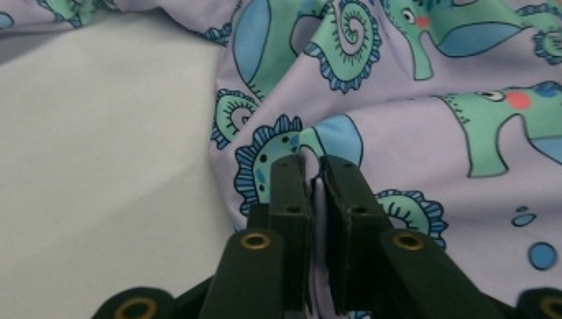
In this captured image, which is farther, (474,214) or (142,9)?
(142,9)

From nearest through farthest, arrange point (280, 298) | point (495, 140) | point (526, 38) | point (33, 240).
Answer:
point (280, 298), point (33, 240), point (495, 140), point (526, 38)

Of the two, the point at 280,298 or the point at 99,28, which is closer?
the point at 280,298

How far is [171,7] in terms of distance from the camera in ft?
0.51

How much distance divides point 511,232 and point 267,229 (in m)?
0.10

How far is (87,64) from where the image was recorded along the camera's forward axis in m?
0.14

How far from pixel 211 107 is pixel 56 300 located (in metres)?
0.09

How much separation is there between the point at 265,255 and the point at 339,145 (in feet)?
0.18

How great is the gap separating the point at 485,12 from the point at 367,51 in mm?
76

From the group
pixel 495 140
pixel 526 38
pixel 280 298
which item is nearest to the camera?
pixel 280 298

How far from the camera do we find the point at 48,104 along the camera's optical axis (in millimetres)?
130

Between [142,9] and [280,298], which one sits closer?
[280,298]

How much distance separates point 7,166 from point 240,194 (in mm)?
79

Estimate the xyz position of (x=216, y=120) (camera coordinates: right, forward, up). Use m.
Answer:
(-0.025, 0.140, 0.015)

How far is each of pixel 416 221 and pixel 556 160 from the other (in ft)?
0.18

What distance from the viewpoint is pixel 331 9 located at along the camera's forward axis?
146 mm

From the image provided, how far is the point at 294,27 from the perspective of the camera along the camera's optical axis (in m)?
0.15

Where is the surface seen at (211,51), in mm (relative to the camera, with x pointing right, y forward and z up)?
(-33, 166, 50)

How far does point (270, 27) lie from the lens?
148 mm

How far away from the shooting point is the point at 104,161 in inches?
4.93

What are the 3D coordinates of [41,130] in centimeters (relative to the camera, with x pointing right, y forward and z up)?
(-8.5, 12.4, 1.0)

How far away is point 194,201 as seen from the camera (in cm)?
12.7

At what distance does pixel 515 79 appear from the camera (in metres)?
0.18
